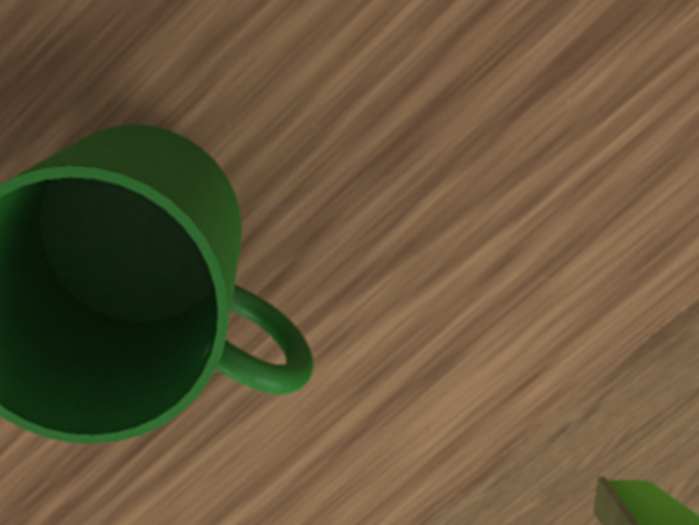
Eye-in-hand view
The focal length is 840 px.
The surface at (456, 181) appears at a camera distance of 35 centimeters.
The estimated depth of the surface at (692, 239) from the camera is 36 centimeters.
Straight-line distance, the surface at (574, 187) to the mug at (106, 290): 20 centimeters.
